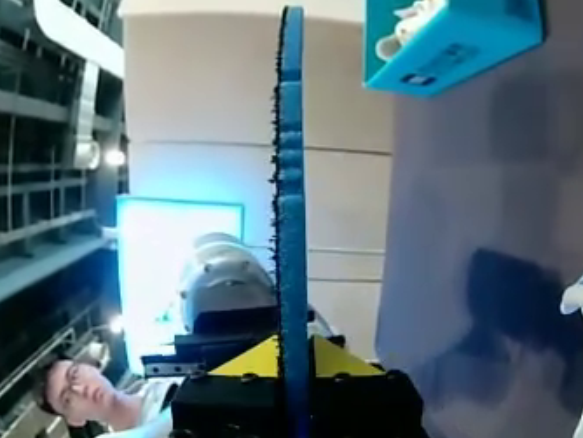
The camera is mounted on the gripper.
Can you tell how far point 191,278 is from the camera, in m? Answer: 0.330
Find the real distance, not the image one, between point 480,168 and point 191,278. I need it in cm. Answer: 43.7
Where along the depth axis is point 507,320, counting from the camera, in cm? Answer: 41.1
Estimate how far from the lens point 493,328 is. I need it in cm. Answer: 44.2
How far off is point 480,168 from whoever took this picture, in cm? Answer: 50.2
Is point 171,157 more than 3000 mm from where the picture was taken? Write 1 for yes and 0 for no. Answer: 0
